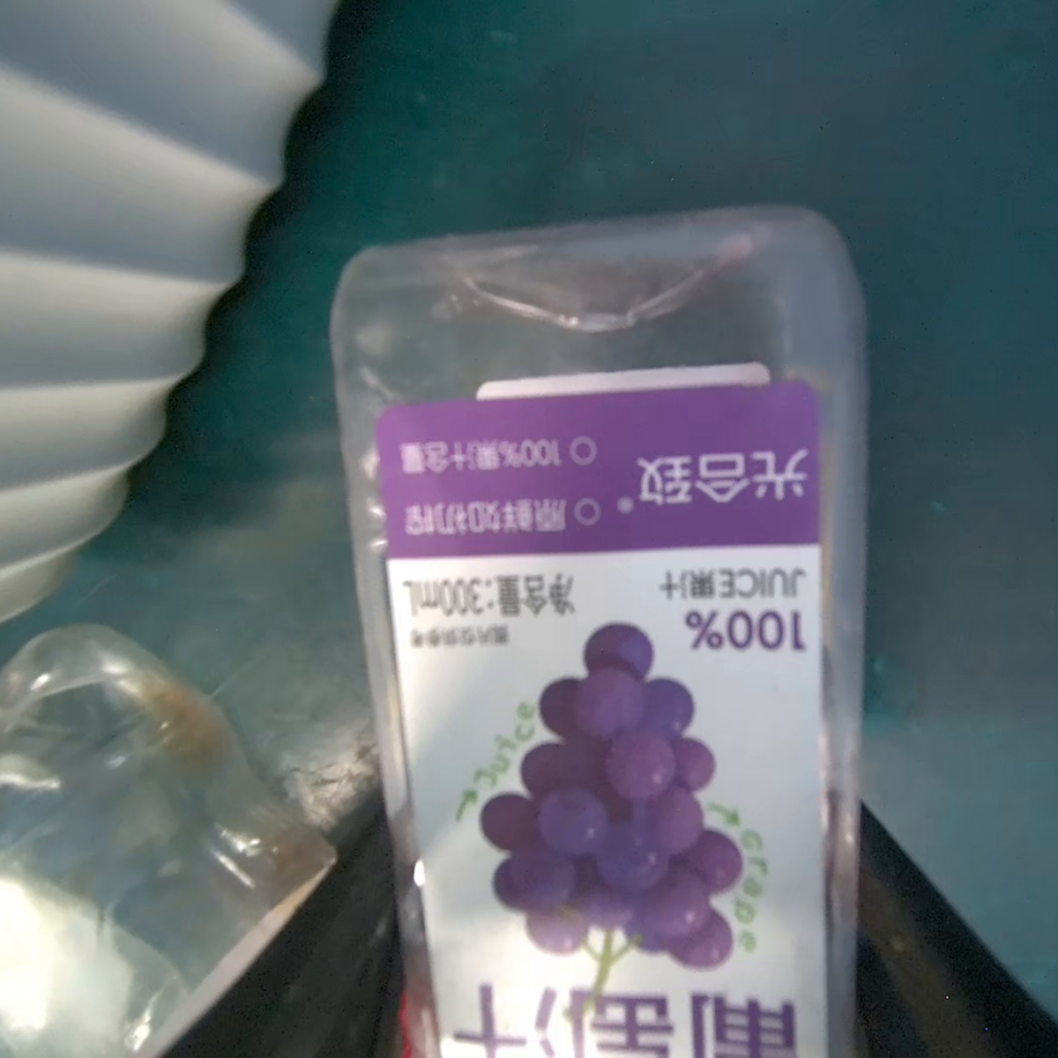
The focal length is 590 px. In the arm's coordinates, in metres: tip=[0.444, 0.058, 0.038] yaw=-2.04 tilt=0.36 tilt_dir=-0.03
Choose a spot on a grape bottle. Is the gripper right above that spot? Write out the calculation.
Grape bottle: at (609, 642)
Where the gripper would land: (603, 825)
Error right in the image ≈ 0.005 m
Error up in the image ≈ 0.037 m
Image right, in the arm's axes = (cos(yaw), sin(yaw)) = (cos(-2.04), sin(-2.04)) = (-0.452, -0.892)
Image up, in the arm's axes = (-sin(yaw), cos(yaw)) = (0.892, -0.452)
Move = error right * image right + error up * image up = 0.005 * (-0.452, -0.892) + 0.037 * (0.892, -0.452) = (0.031, -0.021) m
Target = tip + move = (0.444, 0.058) + (0.031, -0.021) = (0.475, 0.037) m
Length of the move = sqrt(0.031^2 + (-0.021)^2) = 0.037 m
Lined up (within 0.02 m)? 0.037 >= 0.02, so no
